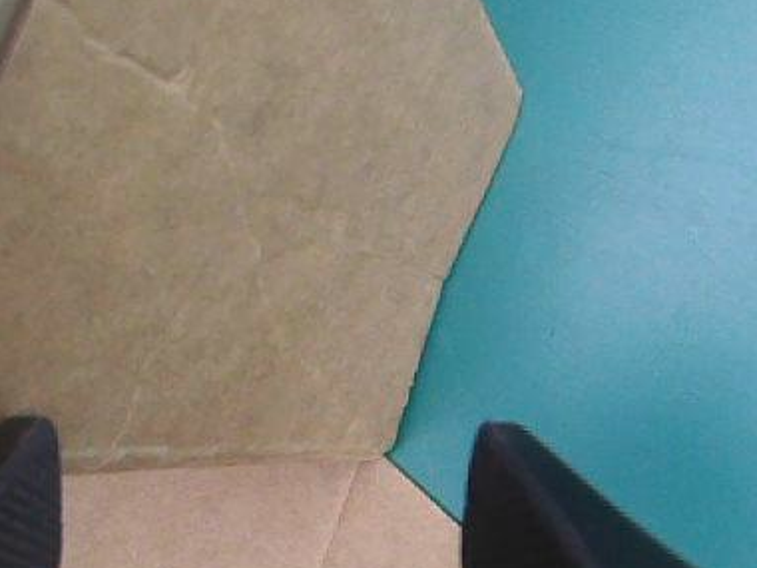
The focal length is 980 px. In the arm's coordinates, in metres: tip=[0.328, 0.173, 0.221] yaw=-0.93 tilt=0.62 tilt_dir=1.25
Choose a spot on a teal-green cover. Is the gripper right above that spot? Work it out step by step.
Teal-green cover: at (666, 295)
Going straight down, the gripper lands at: (460, 429)
Error right in the picture ≈ 0.050 m
Error up in the picture ≈ 0.035 m
Picture right, in the arm's axes = (cos(yaw), sin(yaw)) = (cos(-0.93), sin(-0.93)) = (0.598, -0.802)
Picture up, in the arm's axes = (-sin(yaw), cos(yaw)) = (0.802, 0.598)
Move = error right · picture right + error up · picture up = 0.050 · (0.598, -0.802) + 0.035 · (0.802, 0.598) = (0.058, -0.019) m
Goal = tip + move = (0.328, 0.173) + (0.058, -0.019) = (0.386, 0.154) m
Distance to move = √(0.058² + (-0.019)²) = 0.061 m
Lined up (within 0.02 m)? 0.061 ≥ 0.02, so no
